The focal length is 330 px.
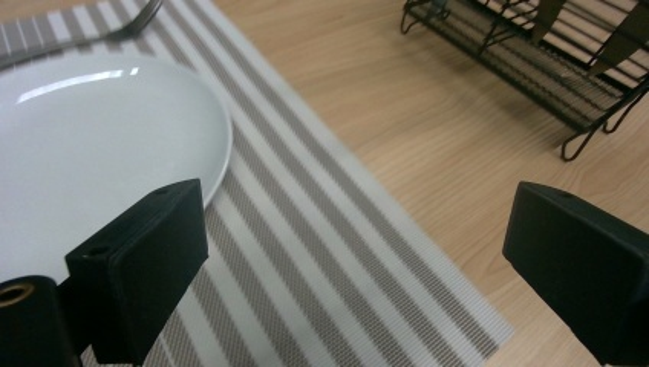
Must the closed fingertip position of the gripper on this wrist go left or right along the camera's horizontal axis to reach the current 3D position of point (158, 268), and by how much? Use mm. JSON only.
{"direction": "left", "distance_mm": 44}

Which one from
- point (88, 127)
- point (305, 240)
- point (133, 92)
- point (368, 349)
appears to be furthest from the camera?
point (133, 92)

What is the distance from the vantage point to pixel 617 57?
25.9cm

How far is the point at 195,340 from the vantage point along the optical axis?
0.175m

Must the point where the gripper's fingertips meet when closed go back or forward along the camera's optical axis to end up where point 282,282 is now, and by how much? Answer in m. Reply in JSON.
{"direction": "forward", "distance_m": 0.082}

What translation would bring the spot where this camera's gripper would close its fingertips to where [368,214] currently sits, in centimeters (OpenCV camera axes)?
(2.0, 1.3, 11.2)

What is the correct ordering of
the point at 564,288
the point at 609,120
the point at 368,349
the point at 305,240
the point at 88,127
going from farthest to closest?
the point at 609,120 → the point at 88,127 → the point at 305,240 → the point at 368,349 → the point at 564,288

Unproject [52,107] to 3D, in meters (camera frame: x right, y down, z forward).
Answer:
(-0.208, -0.059, 0.253)

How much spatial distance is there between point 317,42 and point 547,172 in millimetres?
236

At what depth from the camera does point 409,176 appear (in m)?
0.246

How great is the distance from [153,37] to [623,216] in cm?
42.1

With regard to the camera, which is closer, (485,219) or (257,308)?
(257,308)

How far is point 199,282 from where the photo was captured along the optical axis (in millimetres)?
192

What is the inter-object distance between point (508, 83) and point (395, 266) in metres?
0.183

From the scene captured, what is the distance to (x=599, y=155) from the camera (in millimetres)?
271

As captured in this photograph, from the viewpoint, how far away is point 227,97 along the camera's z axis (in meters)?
0.279

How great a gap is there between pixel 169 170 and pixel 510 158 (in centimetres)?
25.8

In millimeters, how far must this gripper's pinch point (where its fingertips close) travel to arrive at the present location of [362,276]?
101

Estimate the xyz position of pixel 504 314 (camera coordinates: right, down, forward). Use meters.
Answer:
(0.106, 0.077, 0.194)

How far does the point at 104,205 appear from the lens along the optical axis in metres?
0.213

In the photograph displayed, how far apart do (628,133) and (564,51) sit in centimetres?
10.7

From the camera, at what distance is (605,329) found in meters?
0.065

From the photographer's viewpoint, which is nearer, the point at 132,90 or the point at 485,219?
the point at 485,219

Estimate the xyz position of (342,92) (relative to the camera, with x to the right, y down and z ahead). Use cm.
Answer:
(1.5, -8.1, 29.2)

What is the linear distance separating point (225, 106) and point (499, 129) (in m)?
0.230

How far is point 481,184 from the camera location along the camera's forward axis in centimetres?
24.6
